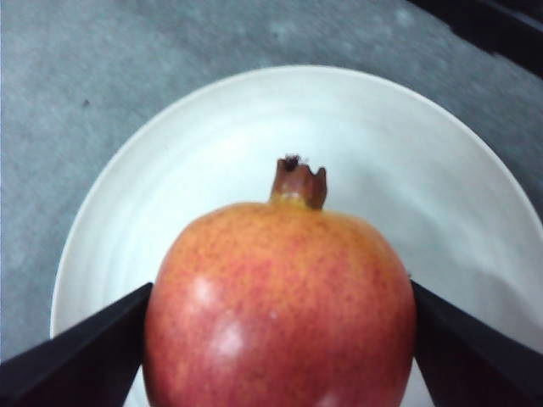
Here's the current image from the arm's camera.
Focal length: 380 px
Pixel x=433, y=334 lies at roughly 103 mm from the camera.
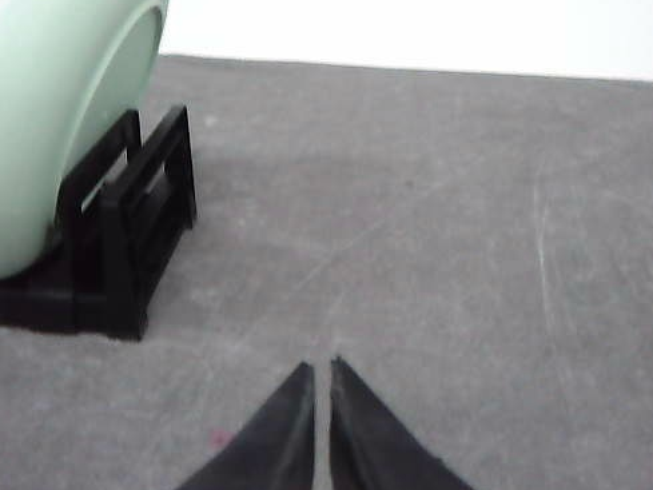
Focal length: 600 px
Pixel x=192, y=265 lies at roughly 355 mm from the camera.
